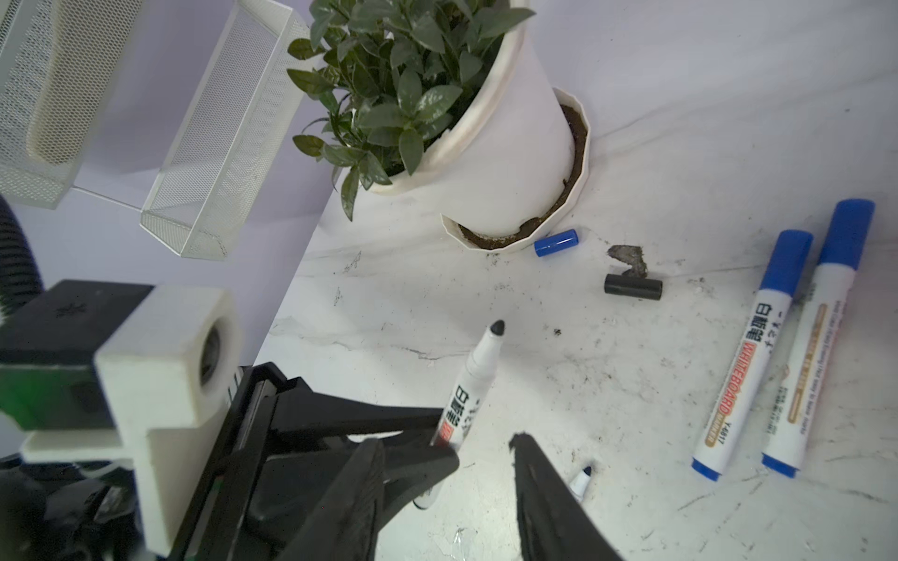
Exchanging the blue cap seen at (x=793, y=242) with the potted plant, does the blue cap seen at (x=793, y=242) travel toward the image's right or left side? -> left
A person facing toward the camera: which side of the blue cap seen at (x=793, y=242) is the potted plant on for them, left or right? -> right
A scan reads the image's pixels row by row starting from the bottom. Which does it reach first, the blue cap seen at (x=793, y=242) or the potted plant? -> the blue cap
